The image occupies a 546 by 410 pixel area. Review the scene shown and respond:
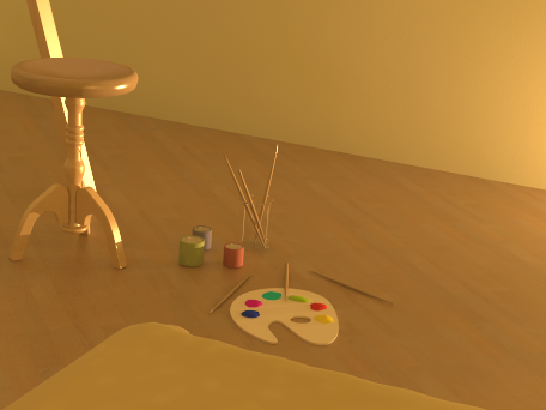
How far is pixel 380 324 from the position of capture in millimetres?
2838

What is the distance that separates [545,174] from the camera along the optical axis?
4231 millimetres

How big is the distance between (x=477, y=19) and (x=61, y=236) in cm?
189

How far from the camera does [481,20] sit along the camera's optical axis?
4.18 metres

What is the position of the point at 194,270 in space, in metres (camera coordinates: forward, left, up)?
(3.12, 0.23, -0.19)

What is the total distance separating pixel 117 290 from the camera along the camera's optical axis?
115 inches

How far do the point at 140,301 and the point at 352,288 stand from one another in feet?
2.02

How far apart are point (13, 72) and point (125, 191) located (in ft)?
3.05

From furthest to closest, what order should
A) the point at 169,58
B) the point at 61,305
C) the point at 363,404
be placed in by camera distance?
the point at 169,58
the point at 61,305
the point at 363,404

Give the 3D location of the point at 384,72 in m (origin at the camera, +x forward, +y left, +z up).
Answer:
(4.40, -0.46, 0.54)

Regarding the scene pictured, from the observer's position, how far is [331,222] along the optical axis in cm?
364

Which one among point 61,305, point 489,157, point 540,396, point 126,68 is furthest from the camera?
point 489,157

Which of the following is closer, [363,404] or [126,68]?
[363,404]

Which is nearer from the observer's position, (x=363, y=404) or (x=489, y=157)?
(x=363, y=404)

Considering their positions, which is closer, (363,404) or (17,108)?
(363,404)

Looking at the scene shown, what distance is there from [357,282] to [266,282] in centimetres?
27

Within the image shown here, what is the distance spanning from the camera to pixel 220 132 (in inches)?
186

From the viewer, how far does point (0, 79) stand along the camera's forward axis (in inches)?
204

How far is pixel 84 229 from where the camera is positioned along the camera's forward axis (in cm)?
314

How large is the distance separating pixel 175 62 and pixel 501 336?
7.97ft

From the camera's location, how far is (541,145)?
4.21 meters

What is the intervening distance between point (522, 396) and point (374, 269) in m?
0.84

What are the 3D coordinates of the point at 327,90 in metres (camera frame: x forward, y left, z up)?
(4.52, -0.23, 0.48)
